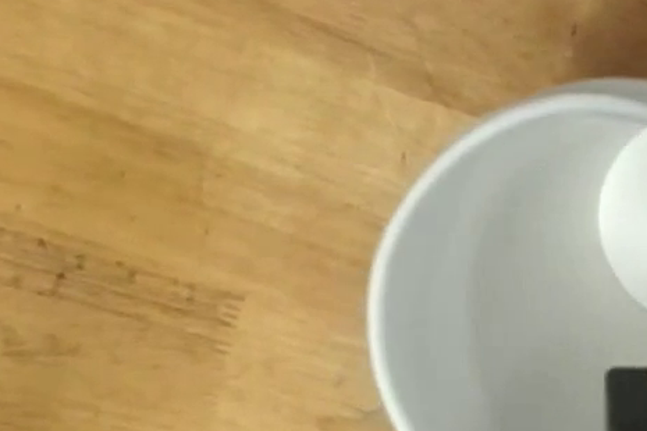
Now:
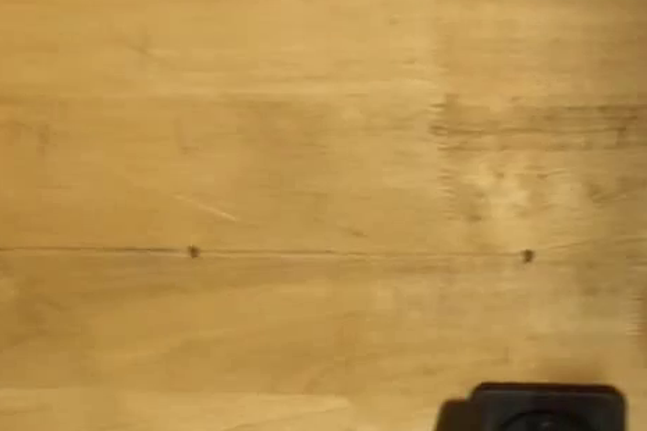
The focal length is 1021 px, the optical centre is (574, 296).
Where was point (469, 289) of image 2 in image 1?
out of view
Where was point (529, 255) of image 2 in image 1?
out of view
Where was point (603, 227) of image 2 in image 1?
[14, 389]
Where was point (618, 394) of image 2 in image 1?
out of view
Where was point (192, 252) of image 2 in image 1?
out of view
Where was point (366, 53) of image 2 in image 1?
out of view
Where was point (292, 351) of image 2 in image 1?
out of view
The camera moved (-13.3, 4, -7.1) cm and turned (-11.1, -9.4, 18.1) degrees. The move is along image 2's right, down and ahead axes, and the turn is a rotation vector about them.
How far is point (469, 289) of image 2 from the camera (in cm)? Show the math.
Match in image 1: out of view, so can't triangulate
Estimated depth: about 46.3 cm
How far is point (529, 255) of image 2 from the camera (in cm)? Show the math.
Match in image 1: out of view, so can't triangulate
Estimated depth: about 45.2 cm
